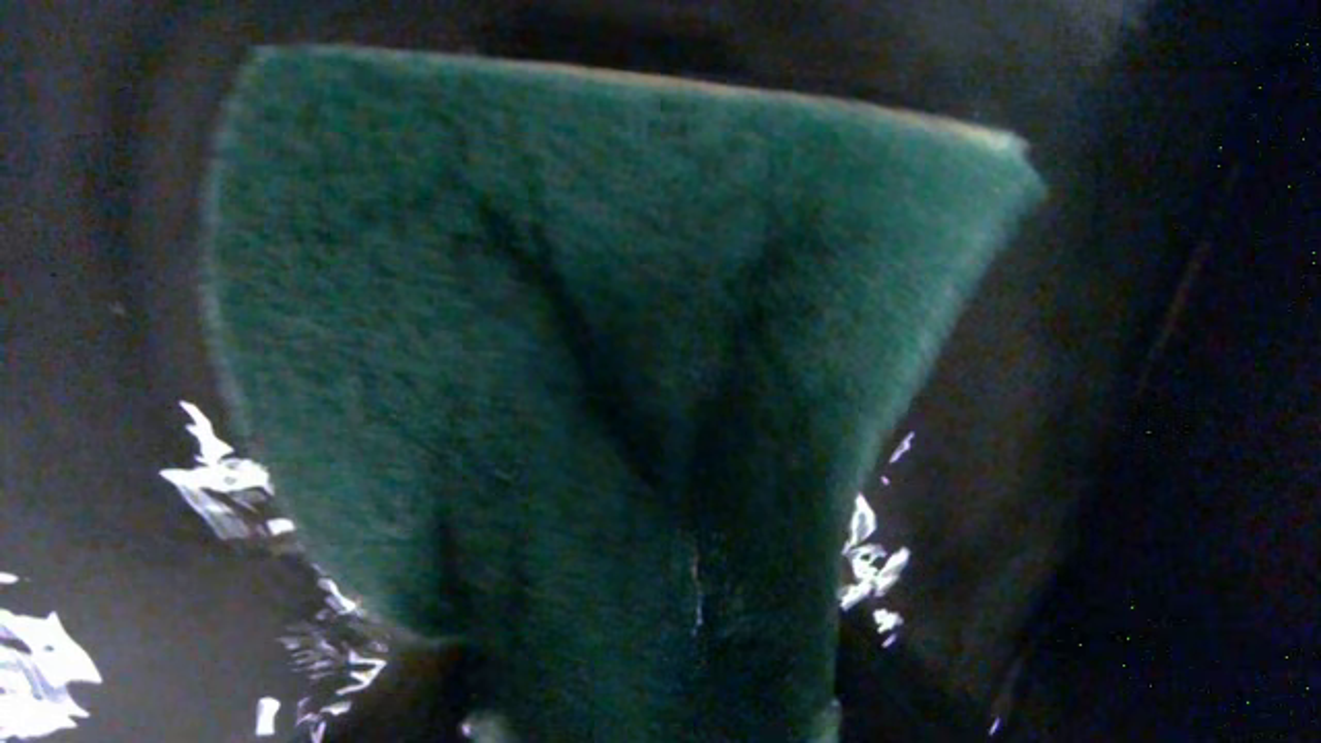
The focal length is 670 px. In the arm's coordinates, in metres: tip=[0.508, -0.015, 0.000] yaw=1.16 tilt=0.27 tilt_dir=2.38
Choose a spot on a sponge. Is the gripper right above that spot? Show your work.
Sponge: at (589, 285)
Going straight down, the gripper lands at: (655, 610)
Offset right in the picture ~ -0.009 m
Offset up in the picture ~ 0.045 m
Picture right, in the arm's axes = (cos(yaw), sin(yaw)) = (cos(1.16), sin(1.16)) = (0.399, 0.917)
Picture up, in the arm's axes = (-sin(yaw), cos(yaw)) = (-0.917, 0.399)
Move = offset right * picture right + offset up * picture up = -0.009 * (0.399, 0.917) + 0.045 * (-0.917, 0.399) = (-0.045, 0.010) m
Target = tip + move = (0.508, -0.015) + (-0.045, 0.010) = (0.463, -0.005) m
Length of the move = sqrt((-0.045)**2 + 0.010**2) = 0.046 m
Lined up (within 0.02 m)? 0.046 >= 0.02, so no
